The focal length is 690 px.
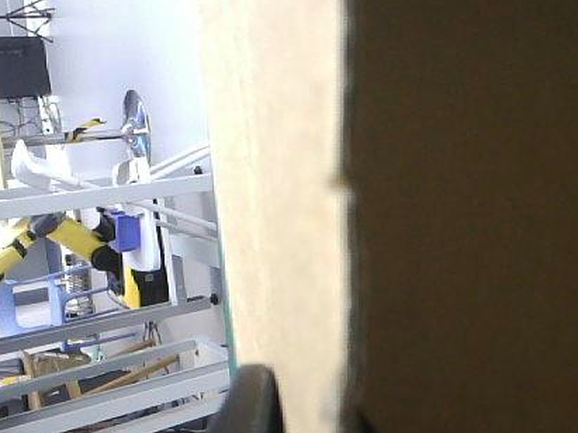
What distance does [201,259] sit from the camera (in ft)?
9.274

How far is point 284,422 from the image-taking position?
0.325 ft

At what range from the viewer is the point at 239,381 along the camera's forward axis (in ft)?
0.349

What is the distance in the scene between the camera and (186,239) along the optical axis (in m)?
2.966

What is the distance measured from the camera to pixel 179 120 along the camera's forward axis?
3.437 meters

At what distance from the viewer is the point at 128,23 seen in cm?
392.4

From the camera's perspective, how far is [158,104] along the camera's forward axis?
3683 millimetres

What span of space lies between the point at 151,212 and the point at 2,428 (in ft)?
4.369

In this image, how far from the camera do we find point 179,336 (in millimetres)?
3557

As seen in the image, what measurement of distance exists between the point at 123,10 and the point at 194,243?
177.9cm

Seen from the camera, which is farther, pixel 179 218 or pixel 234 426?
pixel 179 218

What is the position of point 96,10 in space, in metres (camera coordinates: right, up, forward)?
(-1.201, 1.286, 4.369)

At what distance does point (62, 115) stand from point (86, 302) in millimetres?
1526

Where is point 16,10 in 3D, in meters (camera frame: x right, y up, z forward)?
(-2.043, 1.545, 5.257)

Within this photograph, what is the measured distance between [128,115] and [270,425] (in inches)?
162.85

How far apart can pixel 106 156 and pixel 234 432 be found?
15.213 ft

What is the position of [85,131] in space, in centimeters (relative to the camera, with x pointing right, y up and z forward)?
(-138.1, 57.7, 471.8)

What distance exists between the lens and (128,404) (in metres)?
2.064

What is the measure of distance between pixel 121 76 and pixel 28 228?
3.800 ft
